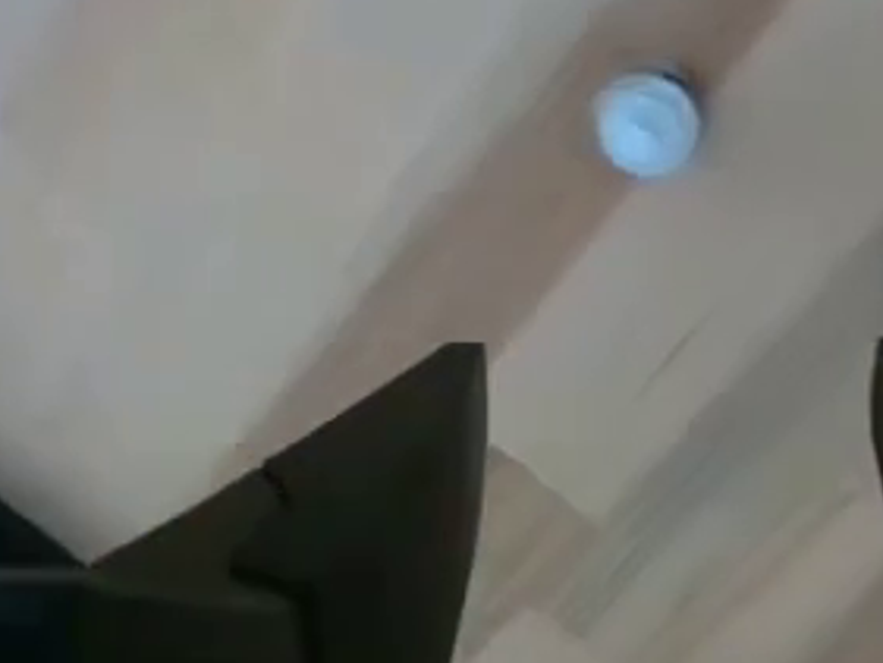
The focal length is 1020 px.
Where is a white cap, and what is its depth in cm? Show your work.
Location: (645, 108)
Opposite edges: (598, 125), (702, 125)
Size in the image = 702 - 598 = 104 px
Actual size ≈ 2.0 cm
Depth = focal length * actual size / size in the image = 1020 * 2.0 / 104 = 19.6 cm
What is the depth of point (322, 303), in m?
0.228
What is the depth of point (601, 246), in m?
0.219
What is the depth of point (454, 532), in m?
0.092
